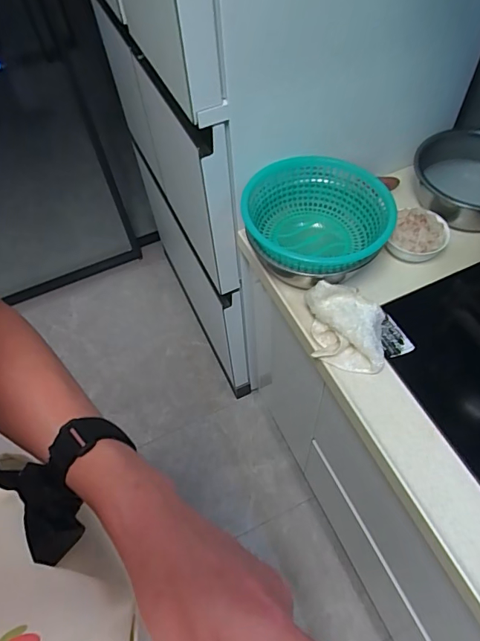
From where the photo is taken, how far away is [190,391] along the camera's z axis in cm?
160.5

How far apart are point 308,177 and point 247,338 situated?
68.2 cm

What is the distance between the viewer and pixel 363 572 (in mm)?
1270

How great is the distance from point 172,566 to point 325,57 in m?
0.83

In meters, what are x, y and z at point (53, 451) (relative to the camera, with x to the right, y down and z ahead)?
(-0.127, 0.088, 0.295)

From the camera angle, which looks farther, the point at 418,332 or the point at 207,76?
the point at 207,76

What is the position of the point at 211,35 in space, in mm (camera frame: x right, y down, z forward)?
(-59, -585, 895)

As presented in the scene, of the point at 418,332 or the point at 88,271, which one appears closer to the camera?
the point at 418,332

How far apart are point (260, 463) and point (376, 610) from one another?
0.52 metres

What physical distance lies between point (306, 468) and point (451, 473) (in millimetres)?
841

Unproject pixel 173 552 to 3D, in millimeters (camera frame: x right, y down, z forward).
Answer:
(-38, 132, 249)

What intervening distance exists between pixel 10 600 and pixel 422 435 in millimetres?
584

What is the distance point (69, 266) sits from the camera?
201.5 cm

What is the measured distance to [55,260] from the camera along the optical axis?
2.06m

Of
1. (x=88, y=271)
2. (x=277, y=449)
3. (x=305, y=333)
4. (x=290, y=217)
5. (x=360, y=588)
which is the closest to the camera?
(x=305, y=333)

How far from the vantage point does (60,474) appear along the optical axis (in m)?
0.29

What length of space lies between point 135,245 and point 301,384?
1.04m

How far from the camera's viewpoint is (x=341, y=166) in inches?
32.38

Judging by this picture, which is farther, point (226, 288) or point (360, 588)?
point (360, 588)

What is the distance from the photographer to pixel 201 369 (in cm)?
164.1

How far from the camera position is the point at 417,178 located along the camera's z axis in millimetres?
899

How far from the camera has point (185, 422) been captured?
5.098 ft

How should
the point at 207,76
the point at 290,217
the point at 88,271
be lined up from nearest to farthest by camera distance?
the point at 290,217, the point at 207,76, the point at 88,271
